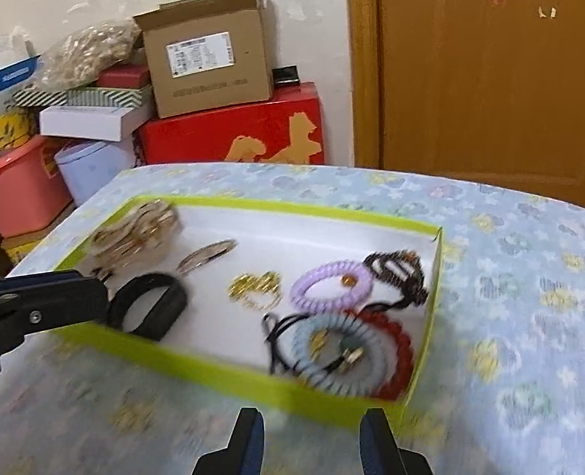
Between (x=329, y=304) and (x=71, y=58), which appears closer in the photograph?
(x=329, y=304)

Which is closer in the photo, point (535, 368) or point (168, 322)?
point (535, 368)

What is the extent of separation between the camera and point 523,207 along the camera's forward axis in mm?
338

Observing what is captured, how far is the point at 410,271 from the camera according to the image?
0.26m

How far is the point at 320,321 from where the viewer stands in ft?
0.78

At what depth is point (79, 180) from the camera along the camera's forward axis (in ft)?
2.54

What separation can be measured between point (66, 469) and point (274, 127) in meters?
0.76

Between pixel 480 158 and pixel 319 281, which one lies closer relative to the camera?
pixel 319 281

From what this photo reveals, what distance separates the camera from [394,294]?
24.6 centimetres

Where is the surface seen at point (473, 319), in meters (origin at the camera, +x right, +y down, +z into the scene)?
(0.116, 0.049, 0.231)

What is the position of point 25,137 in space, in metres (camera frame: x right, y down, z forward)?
(-0.601, -0.264, 0.738)

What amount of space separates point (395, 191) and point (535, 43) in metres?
0.80

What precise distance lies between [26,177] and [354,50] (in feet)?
2.61

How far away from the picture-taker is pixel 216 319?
10.00 inches

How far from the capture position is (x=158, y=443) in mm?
182

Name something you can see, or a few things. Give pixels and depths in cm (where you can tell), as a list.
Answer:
- purple coil band [331,287]
- shallow green-rimmed box [209,370]: 19.3 cm
- pale-blue coil band [337,351]
- black bracelet [148,303]
- pink bin [20,194]: 75.0 cm

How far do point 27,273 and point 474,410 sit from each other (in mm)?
419

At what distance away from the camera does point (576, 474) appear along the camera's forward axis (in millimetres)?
134
